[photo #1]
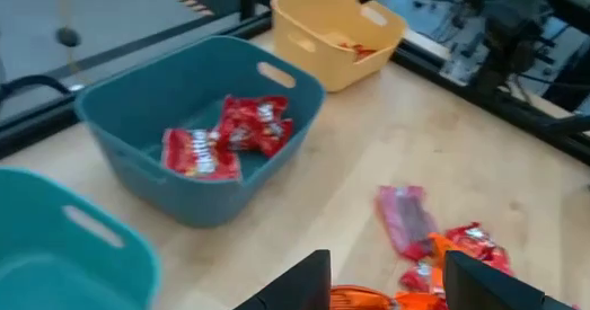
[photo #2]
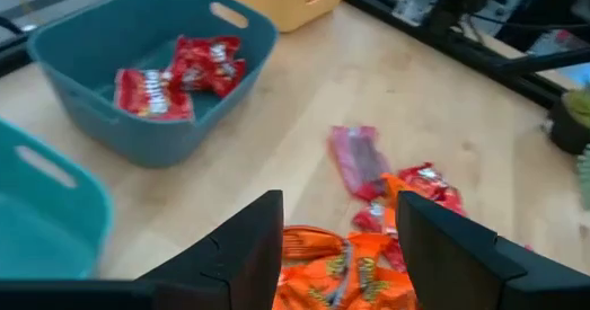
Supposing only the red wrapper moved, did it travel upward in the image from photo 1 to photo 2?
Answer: yes
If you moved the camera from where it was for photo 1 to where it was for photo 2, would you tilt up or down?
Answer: down
